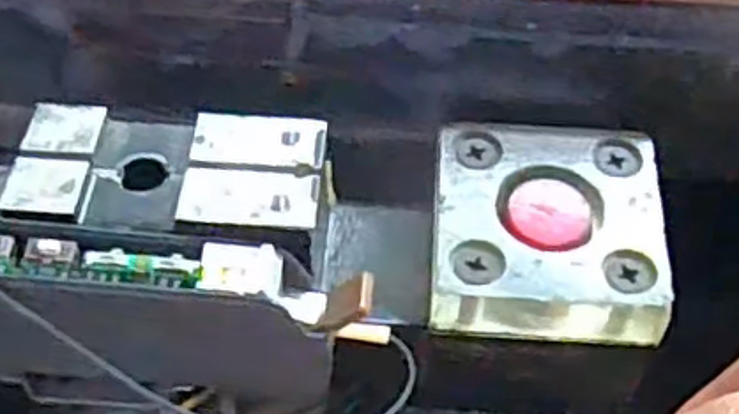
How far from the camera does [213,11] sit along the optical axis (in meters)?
0.191

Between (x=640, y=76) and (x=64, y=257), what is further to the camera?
(x=640, y=76)

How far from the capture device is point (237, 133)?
6.69 inches

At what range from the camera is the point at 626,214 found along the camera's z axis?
17.7 cm

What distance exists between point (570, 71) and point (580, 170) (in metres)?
0.019

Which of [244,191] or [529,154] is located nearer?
[244,191]

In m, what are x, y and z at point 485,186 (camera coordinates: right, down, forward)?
(0.021, -0.004, 0.180)

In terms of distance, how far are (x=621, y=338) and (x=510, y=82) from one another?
0.052 m

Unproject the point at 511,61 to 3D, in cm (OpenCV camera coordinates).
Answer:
(2.7, -2.7, 18.7)

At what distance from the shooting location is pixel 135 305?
0.158 metres

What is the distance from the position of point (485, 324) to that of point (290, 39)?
0.065 m

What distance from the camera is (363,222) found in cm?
18.7

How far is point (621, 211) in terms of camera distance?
17.8 cm

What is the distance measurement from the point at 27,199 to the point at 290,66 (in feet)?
0.190

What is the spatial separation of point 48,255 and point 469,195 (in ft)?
0.238

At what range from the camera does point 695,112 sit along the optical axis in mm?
193

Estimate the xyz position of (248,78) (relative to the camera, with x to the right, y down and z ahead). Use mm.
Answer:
(-23, -25, 195)

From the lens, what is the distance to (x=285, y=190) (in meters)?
0.162

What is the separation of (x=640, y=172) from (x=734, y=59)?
28 millimetres

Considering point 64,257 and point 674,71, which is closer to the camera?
point 64,257

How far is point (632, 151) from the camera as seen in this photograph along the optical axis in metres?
0.186
